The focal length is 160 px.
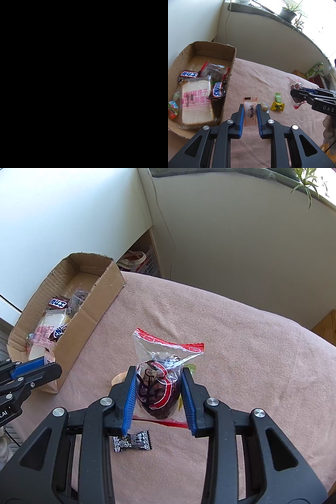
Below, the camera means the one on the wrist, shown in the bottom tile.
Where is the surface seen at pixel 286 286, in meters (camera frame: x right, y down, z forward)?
(0.516, -0.206, 0.522)

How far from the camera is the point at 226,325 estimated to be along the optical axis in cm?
22.7

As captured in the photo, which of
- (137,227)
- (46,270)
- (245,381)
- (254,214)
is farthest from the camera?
(137,227)

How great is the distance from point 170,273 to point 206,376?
743 millimetres

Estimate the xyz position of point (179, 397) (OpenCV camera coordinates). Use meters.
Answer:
(0.008, 0.043, 0.107)

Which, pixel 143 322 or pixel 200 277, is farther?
pixel 200 277

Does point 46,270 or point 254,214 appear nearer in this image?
point 46,270

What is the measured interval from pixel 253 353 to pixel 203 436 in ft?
0.569

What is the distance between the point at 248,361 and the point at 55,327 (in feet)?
0.976

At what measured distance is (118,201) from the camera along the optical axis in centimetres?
37.6

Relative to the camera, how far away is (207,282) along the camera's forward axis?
753mm

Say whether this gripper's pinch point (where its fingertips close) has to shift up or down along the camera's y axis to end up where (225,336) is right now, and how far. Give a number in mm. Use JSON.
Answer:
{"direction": "up", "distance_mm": 32}

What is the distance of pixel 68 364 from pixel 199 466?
0.249 metres

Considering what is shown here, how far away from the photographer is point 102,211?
351 mm

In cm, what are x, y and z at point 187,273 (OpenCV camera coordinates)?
(10.4, -31.5, 76.5)

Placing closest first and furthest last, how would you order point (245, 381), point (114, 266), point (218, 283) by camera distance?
point (245, 381) < point (114, 266) < point (218, 283)

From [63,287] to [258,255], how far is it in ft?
2.144

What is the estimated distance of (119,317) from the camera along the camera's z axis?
0.847 ft

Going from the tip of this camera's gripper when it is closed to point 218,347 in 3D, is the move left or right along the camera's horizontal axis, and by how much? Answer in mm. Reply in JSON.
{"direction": "right", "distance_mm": 79}

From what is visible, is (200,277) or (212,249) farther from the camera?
(200,277)

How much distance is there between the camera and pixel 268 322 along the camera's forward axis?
0.218 metres

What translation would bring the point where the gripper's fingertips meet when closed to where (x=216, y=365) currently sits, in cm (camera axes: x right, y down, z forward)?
(7.4, 0.7, 7.7)

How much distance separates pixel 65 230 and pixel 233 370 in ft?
1.592

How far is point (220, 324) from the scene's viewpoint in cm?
22.9

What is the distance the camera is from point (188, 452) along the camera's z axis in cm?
16.5

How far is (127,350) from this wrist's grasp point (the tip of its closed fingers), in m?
0.117

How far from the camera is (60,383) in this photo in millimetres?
216
